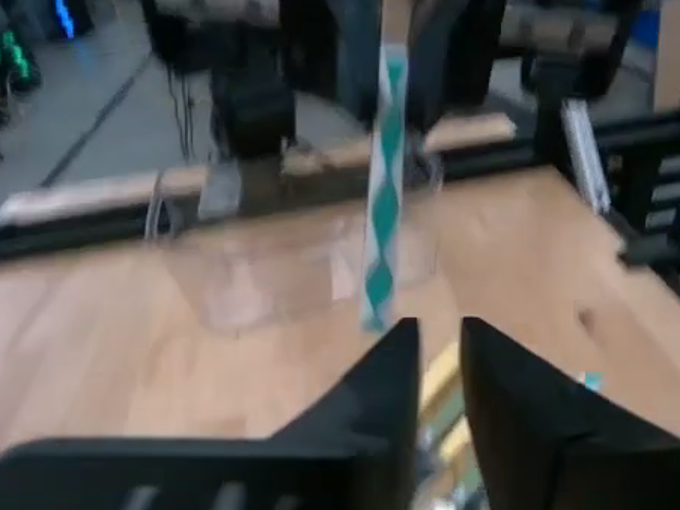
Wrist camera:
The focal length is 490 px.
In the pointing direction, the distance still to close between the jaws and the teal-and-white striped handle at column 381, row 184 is 20 mm.
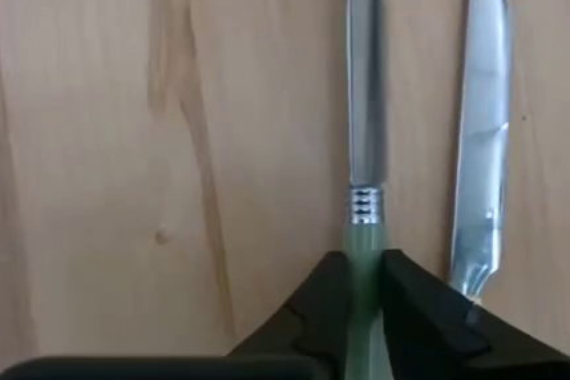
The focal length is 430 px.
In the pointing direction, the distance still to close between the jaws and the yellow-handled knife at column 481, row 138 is 15 mm.
